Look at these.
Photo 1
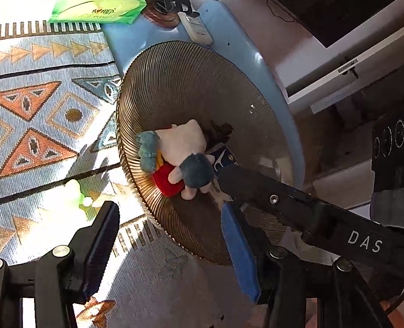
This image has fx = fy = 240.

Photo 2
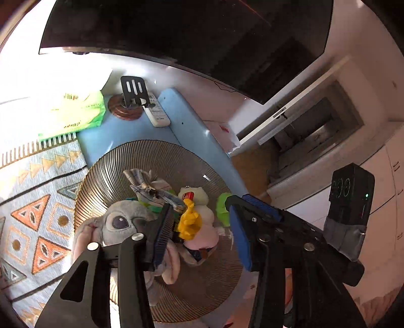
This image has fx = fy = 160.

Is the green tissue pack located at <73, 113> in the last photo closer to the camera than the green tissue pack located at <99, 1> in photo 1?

Yes.

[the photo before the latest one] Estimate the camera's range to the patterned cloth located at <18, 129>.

~17.4 cm.

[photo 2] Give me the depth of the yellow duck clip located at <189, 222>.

~20.0 cm.

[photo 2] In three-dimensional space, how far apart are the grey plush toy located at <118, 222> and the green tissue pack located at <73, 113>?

~19.0 cm.

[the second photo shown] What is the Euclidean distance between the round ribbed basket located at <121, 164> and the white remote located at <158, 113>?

~22.2 cm.

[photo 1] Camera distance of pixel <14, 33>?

~18.4 cm.

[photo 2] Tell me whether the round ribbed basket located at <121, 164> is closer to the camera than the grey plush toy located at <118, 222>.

No.

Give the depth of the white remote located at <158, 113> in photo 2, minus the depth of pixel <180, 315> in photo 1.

14.5 cm.

